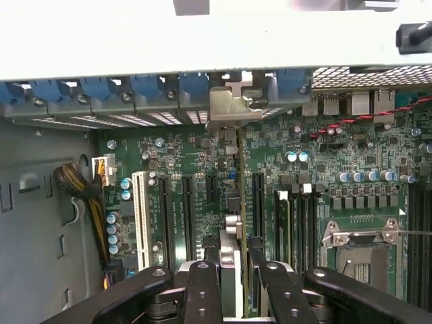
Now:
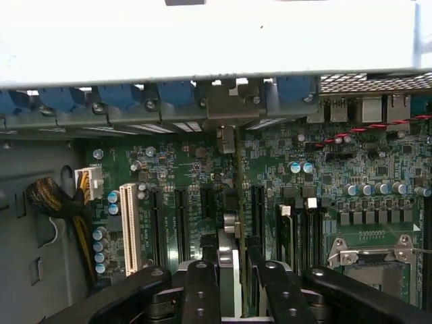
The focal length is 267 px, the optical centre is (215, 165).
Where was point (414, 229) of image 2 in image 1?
[400, 213]
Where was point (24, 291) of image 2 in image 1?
[52, 262]
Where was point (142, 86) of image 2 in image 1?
[164, 79]
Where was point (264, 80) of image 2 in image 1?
[266, 75]
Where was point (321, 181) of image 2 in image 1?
[315, 170]
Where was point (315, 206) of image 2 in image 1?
[310, 191]
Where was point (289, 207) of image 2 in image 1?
[286, 192]
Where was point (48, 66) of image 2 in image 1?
[104, 60]
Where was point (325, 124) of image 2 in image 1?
[318, 117]
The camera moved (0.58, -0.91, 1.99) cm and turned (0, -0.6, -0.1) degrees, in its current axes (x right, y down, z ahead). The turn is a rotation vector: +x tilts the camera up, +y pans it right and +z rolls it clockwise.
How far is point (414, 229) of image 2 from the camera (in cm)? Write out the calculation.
In image 1: (400, 213)
Lens distortion: small
Corrected for the turn = (400, 213) rotated by (0, 0.6, 0.1) degrees = (404, 214)
Disparity in y = 214 - 229 = -15 px
Pixels from centre = 214 - 165 = 49 px
Depth = (focal length × move down - pixels from centre × move ahead) / disparity = (267 × (-0.91) - 49 × 1.99) / (-15) = (-242.97 - 97.51) / (-15) = -340.48 / (-15) = 22.7 cm
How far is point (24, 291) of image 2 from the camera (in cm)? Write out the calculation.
In image 1: (52, 262)
Lens distortion: small
Corrected for the turn = (52, 262) rotated by (0, 0.6, 0.1) degrees = (56, 261)
Disparity in x = 56 - 24 = 32 px
Pixels from centre = 56 - 215 = -159 px
Depth = (focal length × move right - pixels from centre × move ahead) / disparity = (267 × 0.58 - (-159) × 1.99) / 32 = (154.86 - (-316.41)) / 32 = 471.27 / 32 = 14.7 cm
